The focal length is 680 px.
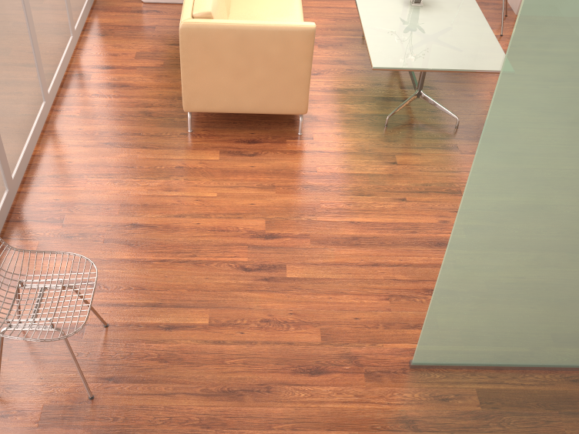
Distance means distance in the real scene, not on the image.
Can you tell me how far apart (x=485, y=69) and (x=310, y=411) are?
2.66 meters

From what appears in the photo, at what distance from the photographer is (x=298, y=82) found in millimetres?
4653

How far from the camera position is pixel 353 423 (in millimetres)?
3086

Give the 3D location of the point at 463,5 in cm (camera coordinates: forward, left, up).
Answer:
(539, -131, 160)

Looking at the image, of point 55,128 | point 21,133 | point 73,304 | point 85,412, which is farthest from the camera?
point 55,128

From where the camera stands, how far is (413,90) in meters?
5.50

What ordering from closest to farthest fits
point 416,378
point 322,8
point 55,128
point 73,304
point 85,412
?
point 85,412 < point 416,378 < point 73,304 < point 55,128 < point 322,8

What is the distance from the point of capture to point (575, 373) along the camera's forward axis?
3.40 m

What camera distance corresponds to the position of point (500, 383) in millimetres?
3322

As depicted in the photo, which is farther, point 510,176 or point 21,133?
point 21,133

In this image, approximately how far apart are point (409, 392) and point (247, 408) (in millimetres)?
791

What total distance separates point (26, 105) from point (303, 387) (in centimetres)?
265

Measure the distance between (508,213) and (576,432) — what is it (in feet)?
3.86

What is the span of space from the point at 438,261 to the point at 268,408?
1.44 m

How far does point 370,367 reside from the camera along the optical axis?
3347mm

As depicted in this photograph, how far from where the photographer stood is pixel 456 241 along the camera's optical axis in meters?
2.83

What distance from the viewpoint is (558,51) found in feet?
7.58

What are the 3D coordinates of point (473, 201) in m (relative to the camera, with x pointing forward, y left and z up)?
(2.70, -0.71, 0.06)

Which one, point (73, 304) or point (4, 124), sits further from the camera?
point (4, 124)

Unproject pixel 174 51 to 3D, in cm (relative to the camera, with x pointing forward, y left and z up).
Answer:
(577, 96, 137)

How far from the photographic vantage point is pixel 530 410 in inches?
126

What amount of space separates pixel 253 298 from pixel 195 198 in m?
0.94
